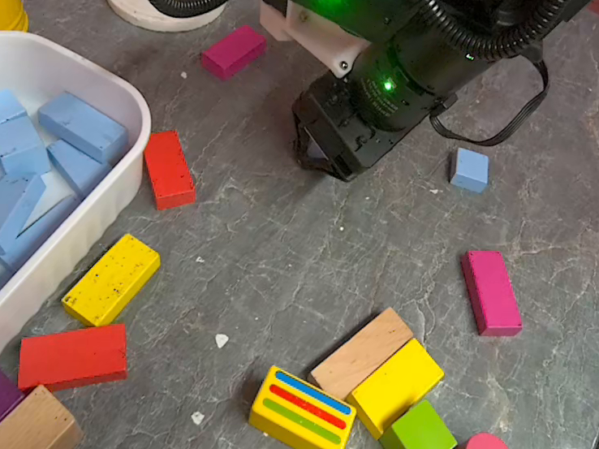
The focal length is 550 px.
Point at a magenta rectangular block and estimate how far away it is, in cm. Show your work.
Pixel: (495, 308)
Opposite edges: (480, 251), (502, 335)
Apparent size = √((502 - 480)² + (335 - 251)²) = 87 px
True size ≈ 6.1 cm
Distance from the camera = focal length × true size / apparent size = 550 × 6.1 / 87 = 38.6 cm
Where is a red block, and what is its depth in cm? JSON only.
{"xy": [73, 358], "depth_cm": 33.2}
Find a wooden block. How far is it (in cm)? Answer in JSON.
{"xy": [36, 436], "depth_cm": 29.2}
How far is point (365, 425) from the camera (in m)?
0.348
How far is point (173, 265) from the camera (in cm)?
39.3
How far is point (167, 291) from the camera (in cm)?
38.2
